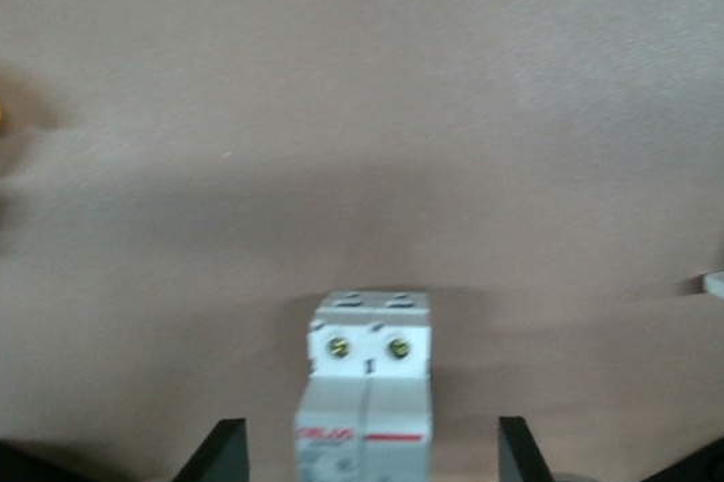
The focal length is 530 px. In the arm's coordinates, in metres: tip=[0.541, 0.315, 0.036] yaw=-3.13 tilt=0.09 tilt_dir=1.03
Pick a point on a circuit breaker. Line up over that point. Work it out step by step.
Circuit breaker: at (366, 446)
Spot straight below the gripper: (372, 435)
Error right in the image ≈ 0.001 m
Error up in the image ≈ 0.011 m (measured in the arm's xy plane; from this camera angle, the point appears below the landing spot)
Image right, in the arm's axes = (cos(yaw), sin(yaw)) = (cos(-3.13), sin(-3.13)) = (-1.000, -0.012)
Image up, in the arm's axes = (-sin(yaw), cos(yaw)) = (0.012, -1.000)
Move = error right × image right + error up × image up = 0.001 × (-1.000, -0.012) + 0.011 × (0.012, -1.000) = (-0.001, -0.011) m
Goal = tip + move = (0.541, 0.315) + (-0.001, -0.011) = (0.540, 0.304) m
Length of the move = √((-0.001)² + (-0.011)²) = 0.011 m
Lined up already (within 0.02 m)? 0.011 < 0.02, so yes
